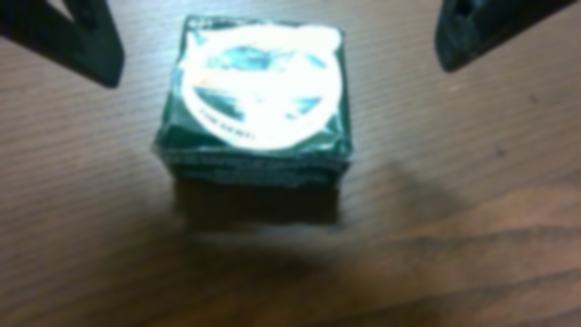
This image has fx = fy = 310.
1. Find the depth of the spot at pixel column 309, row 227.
approximately 11.1 centimetres
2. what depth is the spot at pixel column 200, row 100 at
approximately 10.3 centimetres
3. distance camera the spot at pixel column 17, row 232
approximately 10.4 centimetres
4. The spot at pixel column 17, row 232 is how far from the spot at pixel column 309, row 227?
approximately 10.1 centimetres
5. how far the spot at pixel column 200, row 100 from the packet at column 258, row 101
approximately 1.9 centimetres
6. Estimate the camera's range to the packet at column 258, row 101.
approximately 10.5 centimetres
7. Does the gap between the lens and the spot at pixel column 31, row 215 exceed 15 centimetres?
no
